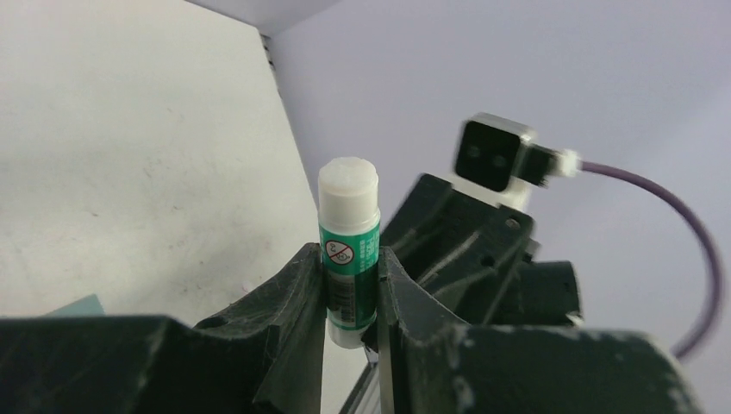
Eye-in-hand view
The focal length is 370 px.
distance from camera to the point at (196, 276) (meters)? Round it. 0.45 m
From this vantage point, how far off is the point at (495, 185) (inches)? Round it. 10 in
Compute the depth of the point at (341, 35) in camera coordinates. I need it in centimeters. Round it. 72 cm
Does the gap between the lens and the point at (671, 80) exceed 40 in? no
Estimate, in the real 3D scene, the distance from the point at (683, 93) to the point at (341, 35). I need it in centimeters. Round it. 58 cm
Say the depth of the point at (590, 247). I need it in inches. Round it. 27 in
